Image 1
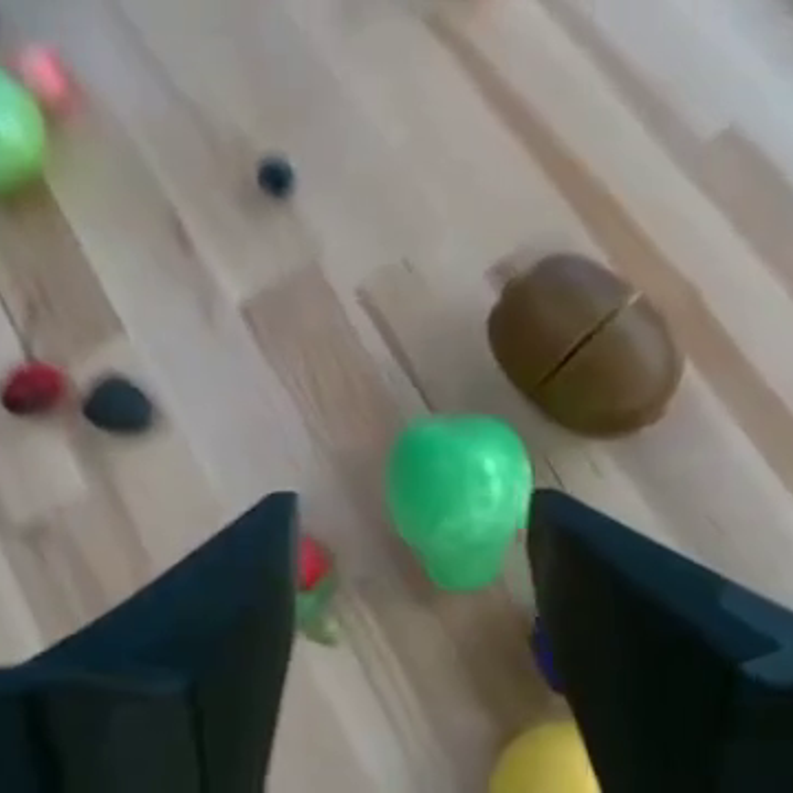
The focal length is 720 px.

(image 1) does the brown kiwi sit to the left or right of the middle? right
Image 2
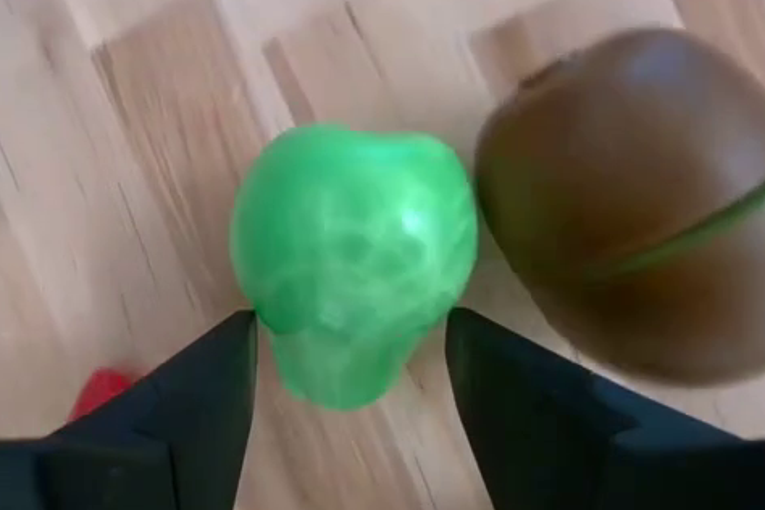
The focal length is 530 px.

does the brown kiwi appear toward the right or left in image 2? right
